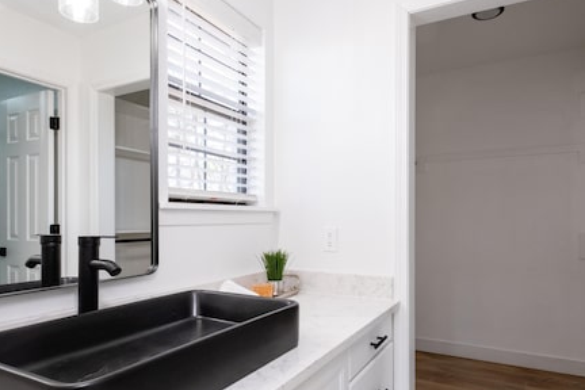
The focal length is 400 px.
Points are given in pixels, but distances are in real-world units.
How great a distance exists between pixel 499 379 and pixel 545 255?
99 cm

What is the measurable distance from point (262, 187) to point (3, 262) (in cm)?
113

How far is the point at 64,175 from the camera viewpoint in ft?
3.77

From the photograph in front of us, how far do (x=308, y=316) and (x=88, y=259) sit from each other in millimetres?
741

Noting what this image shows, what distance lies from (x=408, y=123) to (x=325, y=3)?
2.45 feet

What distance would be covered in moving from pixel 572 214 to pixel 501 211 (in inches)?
18.7

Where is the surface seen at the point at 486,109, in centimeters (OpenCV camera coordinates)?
(158, -69, 314)

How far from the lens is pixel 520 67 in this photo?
3007 millimetres

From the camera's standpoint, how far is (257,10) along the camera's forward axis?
1.99 metres

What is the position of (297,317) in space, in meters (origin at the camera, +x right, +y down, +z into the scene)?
(0.02, 0.33, 1.06)

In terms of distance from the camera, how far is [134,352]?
1050mm

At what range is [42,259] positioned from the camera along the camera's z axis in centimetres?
109

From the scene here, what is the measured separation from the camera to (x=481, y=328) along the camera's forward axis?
3.08 meters

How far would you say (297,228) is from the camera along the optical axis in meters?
1.97

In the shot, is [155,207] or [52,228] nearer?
[52,228]

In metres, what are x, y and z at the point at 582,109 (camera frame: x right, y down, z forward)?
(2.11, -0.62, 2.76)

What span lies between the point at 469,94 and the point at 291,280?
7.72 ft

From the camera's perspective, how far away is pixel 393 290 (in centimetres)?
168

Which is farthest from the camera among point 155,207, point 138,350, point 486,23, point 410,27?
point 486,23

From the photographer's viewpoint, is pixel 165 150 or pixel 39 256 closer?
pixel 39 256

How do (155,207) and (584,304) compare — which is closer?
(155,207)

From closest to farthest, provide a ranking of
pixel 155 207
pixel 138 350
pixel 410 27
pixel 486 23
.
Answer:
pixel 138 350, pixel 155 207, pixel 410 27, pixel 486 23

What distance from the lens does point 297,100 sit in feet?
6.56
